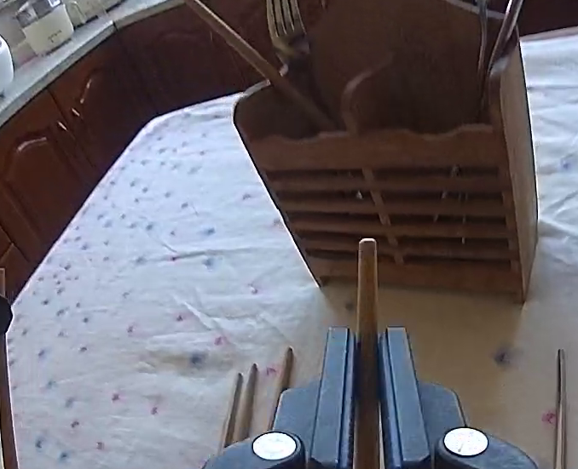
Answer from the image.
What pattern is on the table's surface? Small scattered pink and blue spots
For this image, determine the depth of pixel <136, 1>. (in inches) Approximately 65.7 inches.
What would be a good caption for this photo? A gripper holds a thin wooden stick upright in front of a slatted utensil holder in a kitchen.
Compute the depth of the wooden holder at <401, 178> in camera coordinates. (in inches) It's roughly 10.2 inches from the lens.
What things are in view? A wooden utensil holder with a fork and other utensils, several thin wooden sticks, a cloth-covered table, kitchen cabinets and a gripper.
